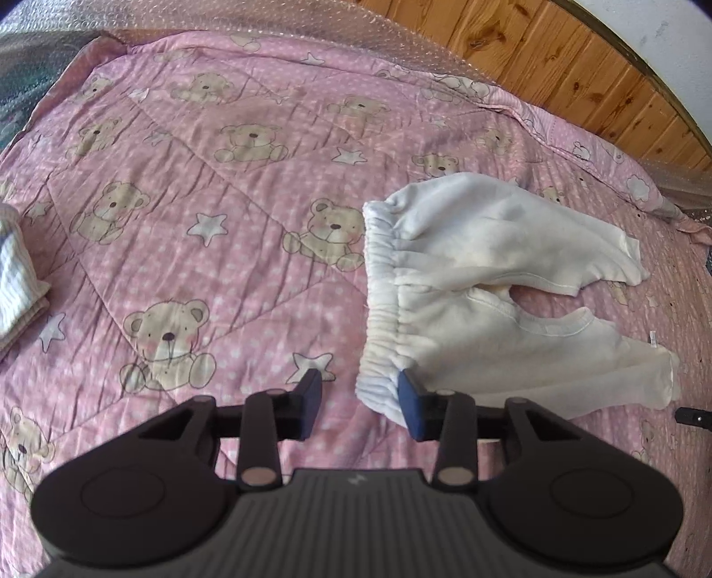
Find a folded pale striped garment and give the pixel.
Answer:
[17, 284]

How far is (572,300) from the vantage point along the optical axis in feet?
0.863

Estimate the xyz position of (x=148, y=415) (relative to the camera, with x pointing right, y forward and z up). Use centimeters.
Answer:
(-11.2, 14.4, -6.0)

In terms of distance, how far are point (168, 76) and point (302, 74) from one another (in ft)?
0.536

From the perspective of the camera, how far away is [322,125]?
0.281 metres

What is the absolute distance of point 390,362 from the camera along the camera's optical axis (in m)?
0.169

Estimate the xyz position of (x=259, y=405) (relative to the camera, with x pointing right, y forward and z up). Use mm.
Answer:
(-29, 90, -30)

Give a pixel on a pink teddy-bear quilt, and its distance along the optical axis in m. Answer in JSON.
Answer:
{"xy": [213, 187], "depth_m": 0.222}

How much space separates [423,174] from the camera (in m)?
0.285

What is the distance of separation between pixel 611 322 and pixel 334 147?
0.301 metres

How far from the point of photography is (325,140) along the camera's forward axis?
272 millimetres

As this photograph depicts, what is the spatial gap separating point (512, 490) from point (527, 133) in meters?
0.498

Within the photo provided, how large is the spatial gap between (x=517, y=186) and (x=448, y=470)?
324mm

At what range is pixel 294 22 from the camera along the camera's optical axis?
0.888 feet

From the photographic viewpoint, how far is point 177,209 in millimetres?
206

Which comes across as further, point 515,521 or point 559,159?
point 559,159

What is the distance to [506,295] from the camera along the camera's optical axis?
22.9 cm

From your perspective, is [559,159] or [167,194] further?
[559,159]

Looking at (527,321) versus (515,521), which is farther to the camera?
(527,321)
